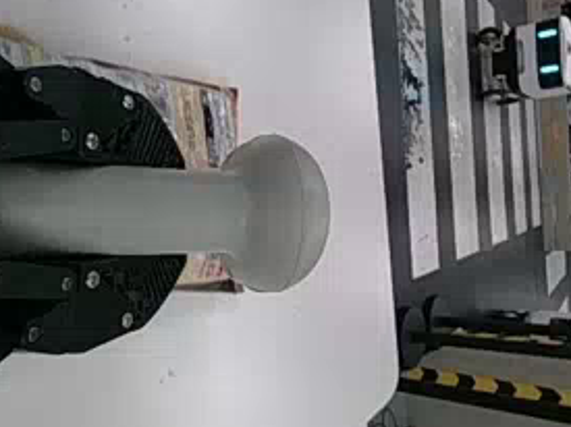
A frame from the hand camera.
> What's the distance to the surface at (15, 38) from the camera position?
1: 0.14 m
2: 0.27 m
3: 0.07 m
2
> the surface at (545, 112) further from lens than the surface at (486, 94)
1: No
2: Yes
2
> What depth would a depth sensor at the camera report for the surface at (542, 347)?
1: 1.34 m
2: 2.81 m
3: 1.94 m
3
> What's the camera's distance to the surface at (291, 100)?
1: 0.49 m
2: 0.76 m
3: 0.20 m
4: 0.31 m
1
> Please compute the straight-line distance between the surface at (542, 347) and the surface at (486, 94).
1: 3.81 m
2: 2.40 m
2
